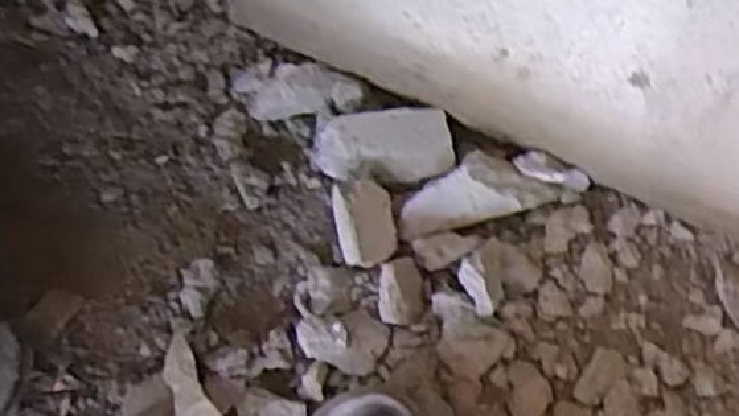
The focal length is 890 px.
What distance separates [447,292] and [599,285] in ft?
0.39

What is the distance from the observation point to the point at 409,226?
0.70 meters

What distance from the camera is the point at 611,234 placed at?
682 mm

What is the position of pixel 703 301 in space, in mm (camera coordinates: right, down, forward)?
(258, 73, 661)

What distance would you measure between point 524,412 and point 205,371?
0.24 meters

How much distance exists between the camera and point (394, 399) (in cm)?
61.1

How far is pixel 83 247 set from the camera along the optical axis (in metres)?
0.73

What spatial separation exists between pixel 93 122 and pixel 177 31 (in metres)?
0.10

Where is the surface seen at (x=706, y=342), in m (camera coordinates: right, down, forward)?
(0.256, 0.103, 0.651)

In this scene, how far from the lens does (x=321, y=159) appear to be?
28.34 inches

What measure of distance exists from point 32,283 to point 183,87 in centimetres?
19.6

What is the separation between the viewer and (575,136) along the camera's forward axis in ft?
2.12

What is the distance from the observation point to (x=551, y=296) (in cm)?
66.8

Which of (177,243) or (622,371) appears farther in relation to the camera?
(177,243)

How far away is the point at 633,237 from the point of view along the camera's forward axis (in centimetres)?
68.3

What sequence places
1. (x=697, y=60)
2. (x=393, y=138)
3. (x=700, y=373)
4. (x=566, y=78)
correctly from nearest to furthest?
1. (x=697, y=60)
2. (x=566, y=78)
3. (x=700, y=373)
4. (x=393, y=138)

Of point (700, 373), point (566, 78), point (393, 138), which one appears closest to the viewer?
point (566, 78)

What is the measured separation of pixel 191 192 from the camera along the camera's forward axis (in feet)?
2.44

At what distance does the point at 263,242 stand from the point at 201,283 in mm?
56

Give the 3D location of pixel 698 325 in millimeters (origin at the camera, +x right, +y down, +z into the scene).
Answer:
(251, 90, 655)

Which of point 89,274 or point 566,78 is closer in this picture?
point 566,78

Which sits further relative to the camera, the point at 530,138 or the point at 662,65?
the point at 530,138

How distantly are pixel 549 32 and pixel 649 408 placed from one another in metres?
0.28
